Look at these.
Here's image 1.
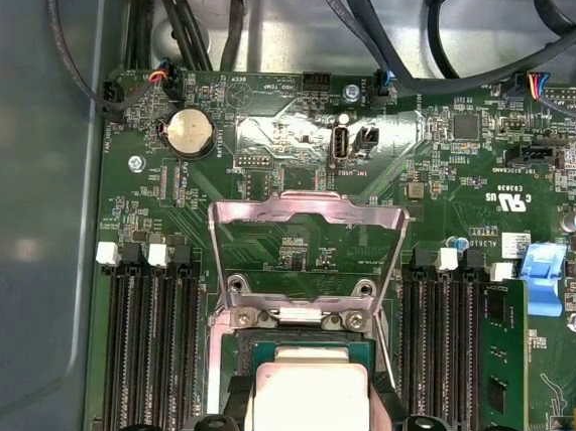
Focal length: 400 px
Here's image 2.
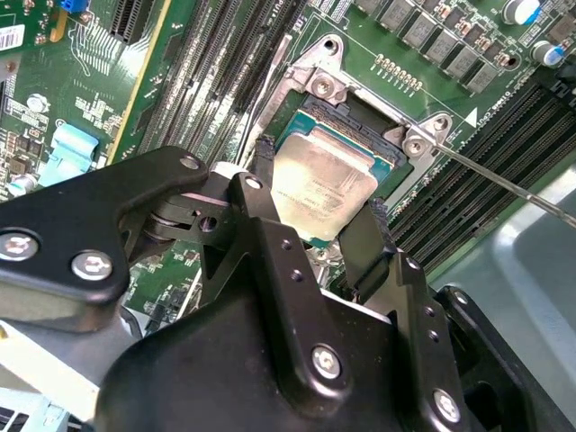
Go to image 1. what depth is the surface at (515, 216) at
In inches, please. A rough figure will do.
Maybe 7 inches.
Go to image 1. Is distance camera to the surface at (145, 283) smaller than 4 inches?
No.
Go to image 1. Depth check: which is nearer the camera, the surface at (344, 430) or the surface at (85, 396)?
Going with the surface at (344, 430).
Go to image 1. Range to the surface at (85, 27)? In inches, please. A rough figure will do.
Depth: 7 inches.
